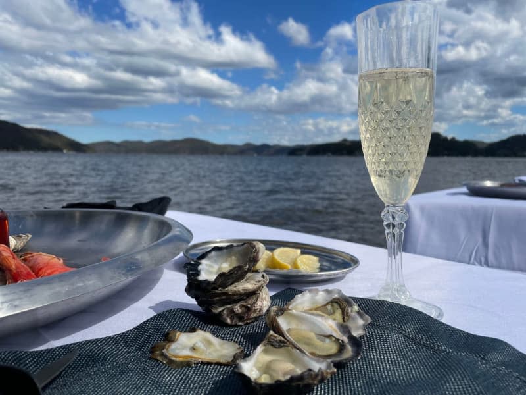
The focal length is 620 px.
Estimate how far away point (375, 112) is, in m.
0.56
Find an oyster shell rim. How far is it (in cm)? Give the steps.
Pixel: (339, 327)
Endpoints: (265, 315), (361, 351)
Apparent size = √((361 − 265)² + (351 − 315)²) = 103 px
True size ≈ 6.6 cm
Depth = focal length × true size ÷ apparent size = 620 × 6.6 ÷ 103 = 39.7 cm
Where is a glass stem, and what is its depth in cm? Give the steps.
Pixel: (394, 254)
Endpoints: (394, 205), (394, 301)
Apparent size = 301 − 205 = 96 px
True size ≈ 8.6 cm
Depth = focal length × true size ÷ apparent size = 620 × 8.6 ÷ 96 = 55.5 cm
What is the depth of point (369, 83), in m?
0.56
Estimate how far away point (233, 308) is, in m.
0.45
